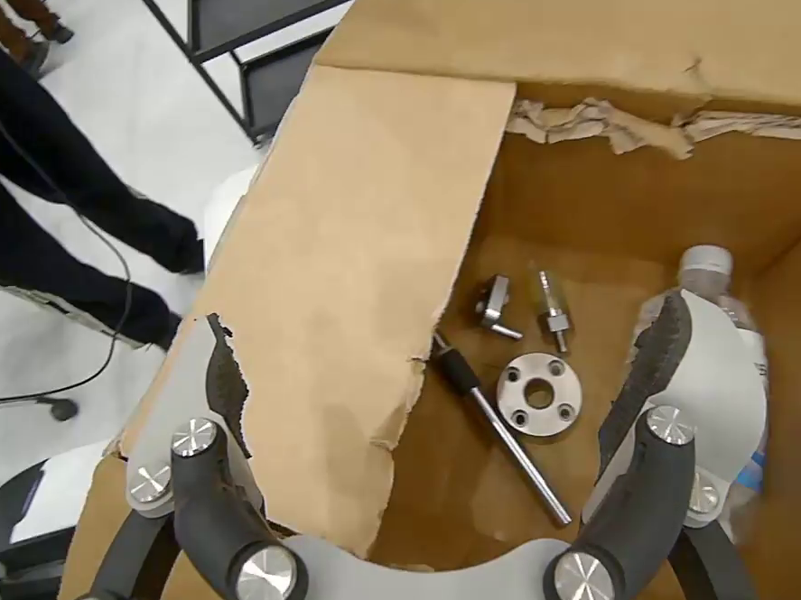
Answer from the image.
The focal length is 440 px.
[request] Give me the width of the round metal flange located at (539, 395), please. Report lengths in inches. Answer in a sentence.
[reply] A grasp on the round metal flange located at (539, 395) requires a jaw opening of about 2.3 in.
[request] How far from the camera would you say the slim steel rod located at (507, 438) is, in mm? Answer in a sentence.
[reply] Measured from the camera, the slim steel rod located at (507, 438) is 293 mm away.
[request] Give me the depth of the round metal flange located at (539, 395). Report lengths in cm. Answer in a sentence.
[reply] The camera sees the round metal flange located at (539, 395) at a depth of 31.0 cm.
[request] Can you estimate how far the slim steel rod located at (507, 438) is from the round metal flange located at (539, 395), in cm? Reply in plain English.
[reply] Straight-line distance, the round metal flange located at (539, 395) to the slim steel rod located at (507, 438): 3.9 cm.
